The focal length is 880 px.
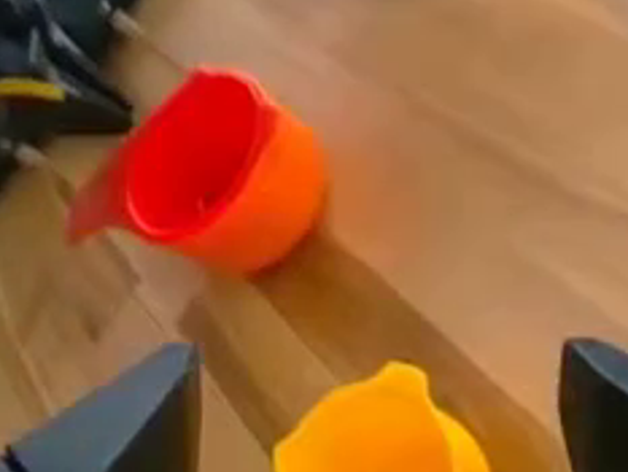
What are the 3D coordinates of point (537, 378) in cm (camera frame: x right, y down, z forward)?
(7.9, 5.0, 30.9)

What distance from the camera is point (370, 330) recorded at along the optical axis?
1.184 ft

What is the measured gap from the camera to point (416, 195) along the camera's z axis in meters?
0.374

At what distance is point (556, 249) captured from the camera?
12.77 inches

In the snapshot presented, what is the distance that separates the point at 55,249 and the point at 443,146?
26.4 centimetres

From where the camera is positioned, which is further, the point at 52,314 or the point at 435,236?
the point at 52,314

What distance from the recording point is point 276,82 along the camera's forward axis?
0.460 metres

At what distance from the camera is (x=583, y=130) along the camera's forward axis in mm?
336

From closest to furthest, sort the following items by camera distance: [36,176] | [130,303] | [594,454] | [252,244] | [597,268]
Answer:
[594,454]
[597,268]
[252,244]
[130,303]
[36,176]

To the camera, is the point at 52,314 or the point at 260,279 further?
the point at 52,314

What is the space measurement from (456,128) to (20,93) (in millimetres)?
190

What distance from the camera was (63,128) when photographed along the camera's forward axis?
42.0cm

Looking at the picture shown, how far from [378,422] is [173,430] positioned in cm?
22.9

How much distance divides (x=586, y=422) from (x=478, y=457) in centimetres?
20.1

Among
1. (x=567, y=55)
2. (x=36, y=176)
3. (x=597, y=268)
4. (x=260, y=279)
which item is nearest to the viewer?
(x=597, y=268)

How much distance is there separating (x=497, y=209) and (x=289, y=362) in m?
0.111

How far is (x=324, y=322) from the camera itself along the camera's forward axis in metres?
0.377

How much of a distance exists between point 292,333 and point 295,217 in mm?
51

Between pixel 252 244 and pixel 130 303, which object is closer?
pixel 252 244

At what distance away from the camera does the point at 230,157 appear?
1.361 feet

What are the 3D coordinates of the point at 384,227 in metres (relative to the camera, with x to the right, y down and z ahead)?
(0.030, -0.004, 0.378)

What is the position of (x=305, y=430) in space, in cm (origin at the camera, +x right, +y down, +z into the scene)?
(-0.3, 6.9, 31.1)

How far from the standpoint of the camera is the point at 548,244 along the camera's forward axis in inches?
12.85
